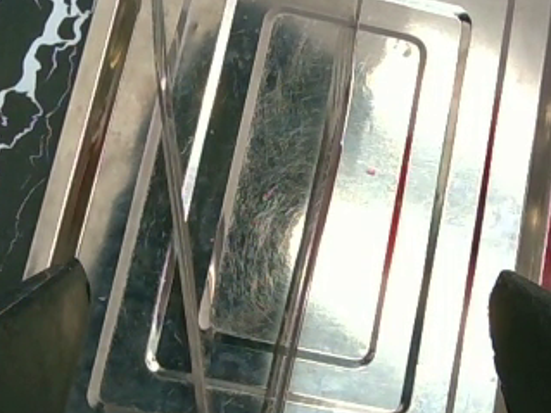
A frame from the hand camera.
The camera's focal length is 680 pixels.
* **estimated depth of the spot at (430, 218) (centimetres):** 35.0
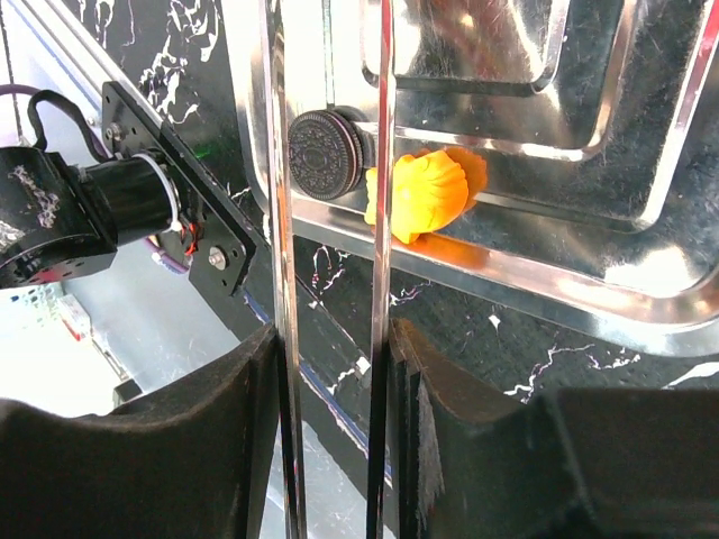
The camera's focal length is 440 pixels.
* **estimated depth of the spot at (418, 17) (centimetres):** 17.9
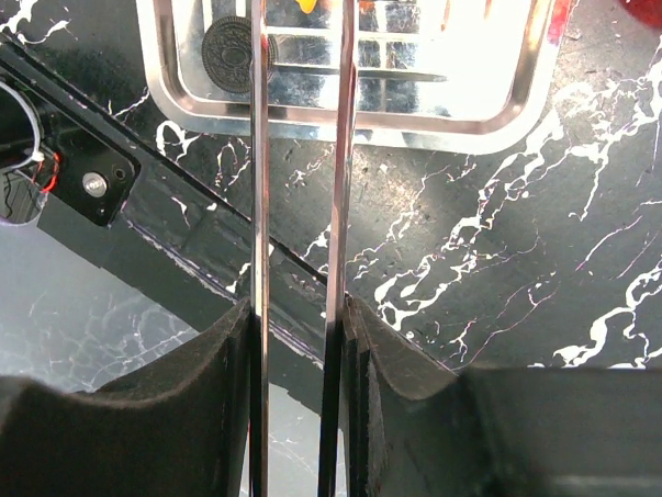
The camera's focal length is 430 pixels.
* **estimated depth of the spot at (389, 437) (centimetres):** 6.8
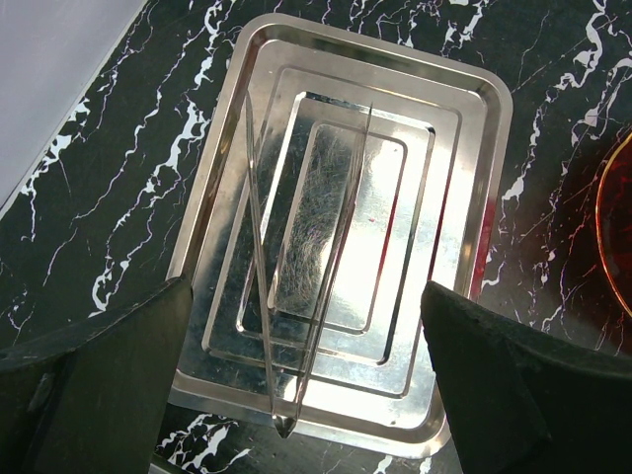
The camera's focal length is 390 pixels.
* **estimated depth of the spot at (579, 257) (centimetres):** 35.0
